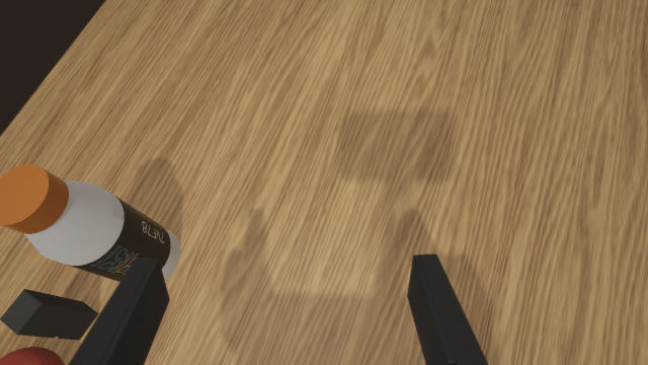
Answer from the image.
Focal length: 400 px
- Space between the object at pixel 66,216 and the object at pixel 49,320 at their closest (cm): 2.7 centimeters
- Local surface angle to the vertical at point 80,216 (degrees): 21 deg
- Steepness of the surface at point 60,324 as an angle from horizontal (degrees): 90 deg
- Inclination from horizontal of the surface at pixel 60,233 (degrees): 69 deg
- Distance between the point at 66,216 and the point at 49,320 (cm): 8.9 centimeters
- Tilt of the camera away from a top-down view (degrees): 26 deg
